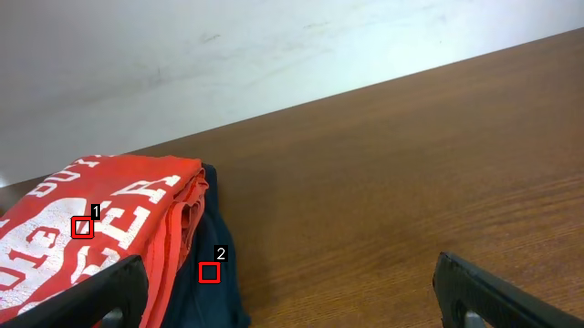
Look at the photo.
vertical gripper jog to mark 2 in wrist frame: down 0.122 meters
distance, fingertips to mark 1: 0.218 meters
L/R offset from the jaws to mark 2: left 0.071 meters
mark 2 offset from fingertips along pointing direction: 0.114 meters
